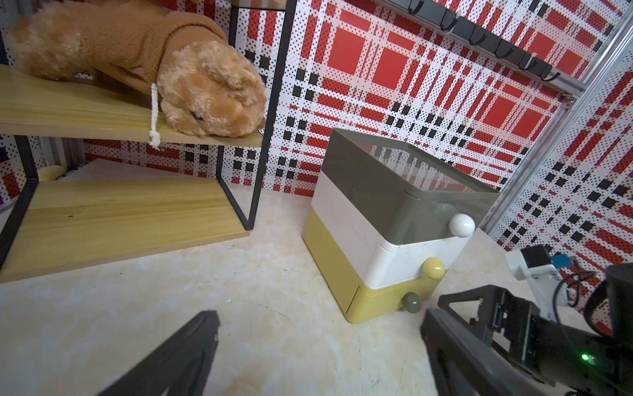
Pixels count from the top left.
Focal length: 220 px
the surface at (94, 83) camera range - 0.325 m.
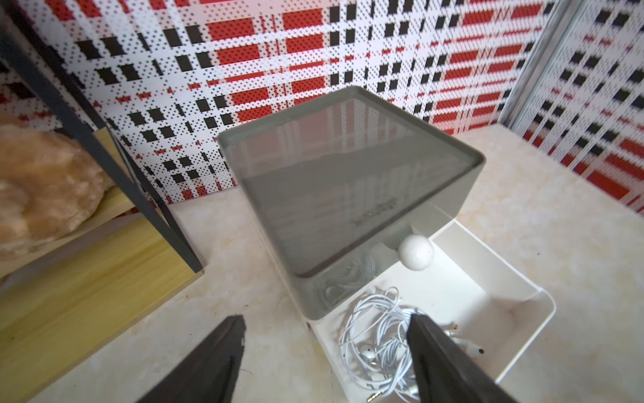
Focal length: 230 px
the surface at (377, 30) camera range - 0.420 m.
